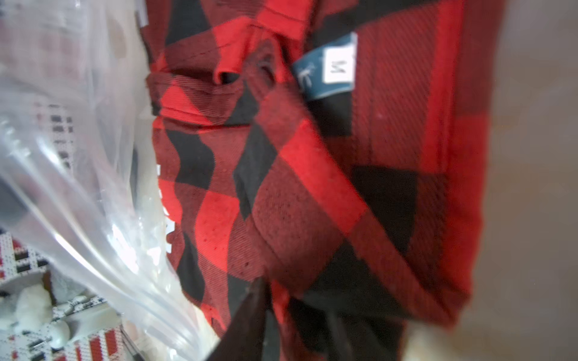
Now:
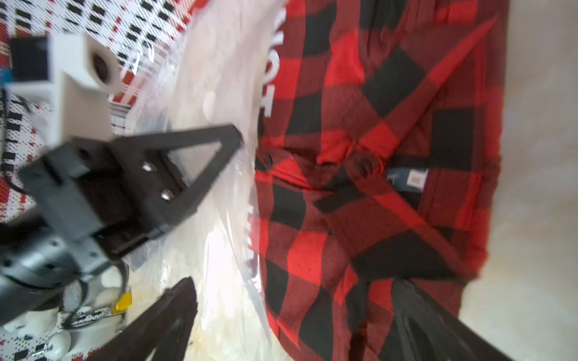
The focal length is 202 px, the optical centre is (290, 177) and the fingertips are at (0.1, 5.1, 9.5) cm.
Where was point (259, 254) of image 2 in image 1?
[177, 225]
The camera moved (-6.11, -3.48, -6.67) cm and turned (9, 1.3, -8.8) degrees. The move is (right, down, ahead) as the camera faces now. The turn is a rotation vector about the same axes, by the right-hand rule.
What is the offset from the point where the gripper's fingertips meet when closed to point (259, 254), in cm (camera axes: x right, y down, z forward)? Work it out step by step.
In image 1: (177, 225)
Lens distortion: small
Without the rotation = (177, 225) rotated by (-9, -1.3, 8.8) degrees = (157, 241)
Disparity in x = 157 − 259 = -102 px
Pixels from centre = 157 − 290 = -133 px
Depth = (focal length × move right − pixels from centre × move ahead) ÷ disparity = (202 × (-6.11) − (-133) × (-6.67)) ÷ (-102) = (-1234.22 − 887.11) ÷ (-102) = -2121.33 ÷ (-102) = 20.8 cm
Right of the camera ≈ -3.1 cm
Down from the camera ≈ 7.3 cm
Offset = (right, down, depth) − fingertips = (-3.1, 7.3, 20.8) − (0.1, 5.1, 9.5) = (-3.2, 2.2, 11.3) cm
If I closed now, would that point be between the fingertips? no
